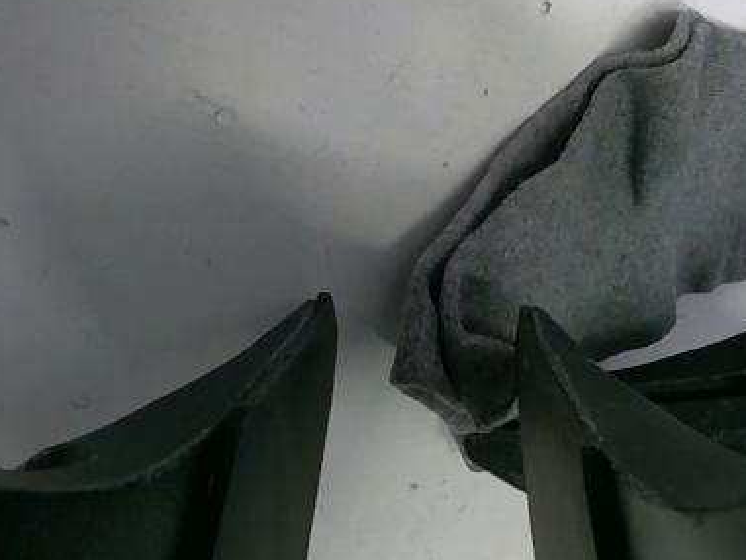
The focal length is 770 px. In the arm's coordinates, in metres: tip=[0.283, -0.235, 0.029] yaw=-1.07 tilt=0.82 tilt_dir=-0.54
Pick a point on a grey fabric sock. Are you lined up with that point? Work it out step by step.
Grey fabric sock: at (721, 155)
Spot straight below the gripper: (365, 278)
Gap right in the image ≈ 0.121 m
Gap up in the image ≈ -0.002 m
Image right, in the arm's axes = (cos(yaw), sin(yaw)) = (cos(-1.07), sin(-1.07)) = (0.480, -0.877)
Image up, in the arm's axes = (-sin(yaw), cos(yaw)) = (0.877, 0.480)
Move = gap right × image right + gap up × image up = 0.121 × (0.480, -0.877) + (-0.002) × (0.877, 0.480) = (0.056, -0.107) m
Goal = tip + move = (0.283, -0.235) + (0.056, -0.107) = (0.339, -0.342) m
Distance to move = √(0.056² + (-0.107)²) = 0.121 m
Lined up (within 0.02 m)? 0.121 ≥ 0.02, so no
